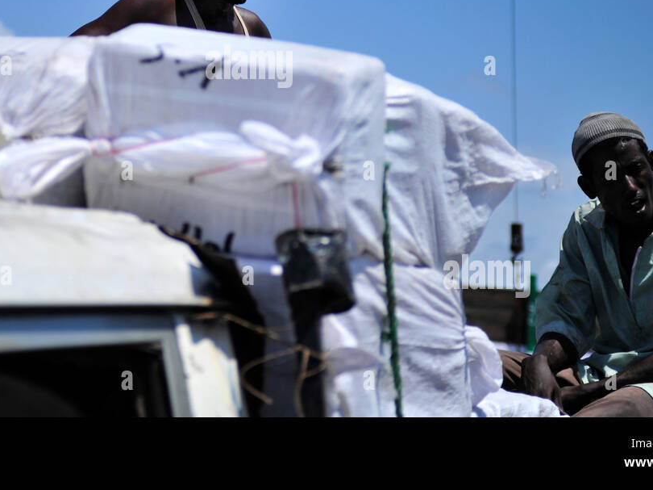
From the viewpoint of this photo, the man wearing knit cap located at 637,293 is 4.49 metres away.
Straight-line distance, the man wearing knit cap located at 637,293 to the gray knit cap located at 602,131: 0.51 metres.
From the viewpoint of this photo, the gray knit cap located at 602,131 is 4.45 metres away.
